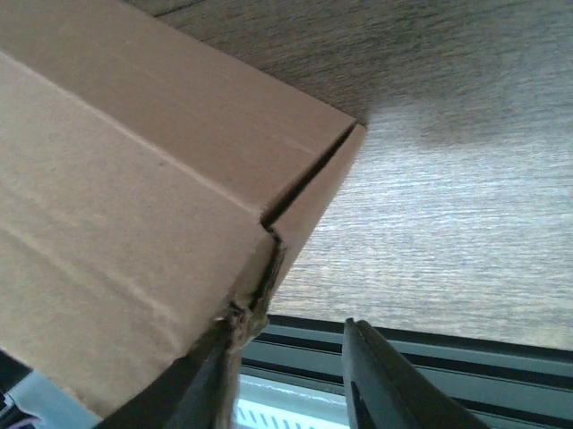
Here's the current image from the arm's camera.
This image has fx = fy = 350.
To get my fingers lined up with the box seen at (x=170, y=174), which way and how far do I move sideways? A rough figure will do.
Just about 3 centimeters to the left.
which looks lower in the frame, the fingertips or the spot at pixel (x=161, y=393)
The spot at pixel (x=161, y=393) is lower in the frame.
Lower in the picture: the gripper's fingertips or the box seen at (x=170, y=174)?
The gripper's fingertips are lower in the picture.
